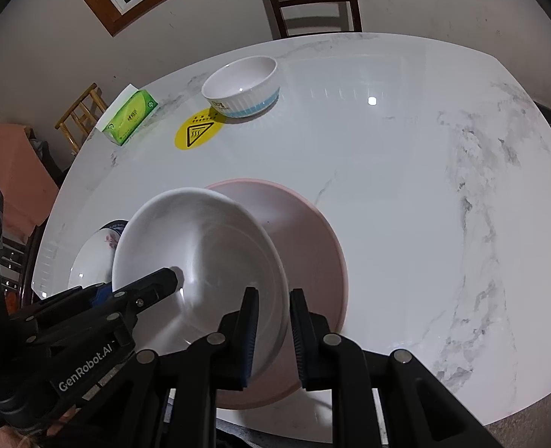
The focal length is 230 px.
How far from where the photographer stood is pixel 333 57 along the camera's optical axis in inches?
13.49

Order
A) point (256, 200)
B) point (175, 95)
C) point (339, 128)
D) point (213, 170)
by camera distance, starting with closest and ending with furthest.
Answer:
point (256, 200), point (339, 128), point (213, 170), point (175, 95)

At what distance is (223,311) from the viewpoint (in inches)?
6.25

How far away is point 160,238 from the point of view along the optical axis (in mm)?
147

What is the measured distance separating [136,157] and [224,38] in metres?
0.911

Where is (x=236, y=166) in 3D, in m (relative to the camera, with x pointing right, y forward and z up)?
(-0.048, 0.279, 0.072)

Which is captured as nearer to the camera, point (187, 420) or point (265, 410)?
point (187, 420)

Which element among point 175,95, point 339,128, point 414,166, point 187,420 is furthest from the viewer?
point 175,95

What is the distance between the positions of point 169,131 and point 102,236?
0.733 feet

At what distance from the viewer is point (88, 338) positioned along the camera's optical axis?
2.32 inches

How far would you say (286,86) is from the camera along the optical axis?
330 millimetres

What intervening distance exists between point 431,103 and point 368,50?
0.197 meters

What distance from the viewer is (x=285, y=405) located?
0.156 m

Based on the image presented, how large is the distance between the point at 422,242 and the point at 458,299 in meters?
0.065

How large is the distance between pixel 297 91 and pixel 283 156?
13.7cm

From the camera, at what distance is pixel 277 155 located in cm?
26.9

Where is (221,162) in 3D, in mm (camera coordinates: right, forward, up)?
(-71, 291, 81)

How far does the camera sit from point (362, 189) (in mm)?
221

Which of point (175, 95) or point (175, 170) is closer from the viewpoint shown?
point (175, 170)

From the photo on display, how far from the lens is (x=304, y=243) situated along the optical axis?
13.8 cm

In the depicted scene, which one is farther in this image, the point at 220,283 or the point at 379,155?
the point at 379,155

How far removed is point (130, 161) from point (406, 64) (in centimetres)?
54.8

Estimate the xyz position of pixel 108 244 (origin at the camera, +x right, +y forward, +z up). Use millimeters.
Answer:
(-232, 261, -26)
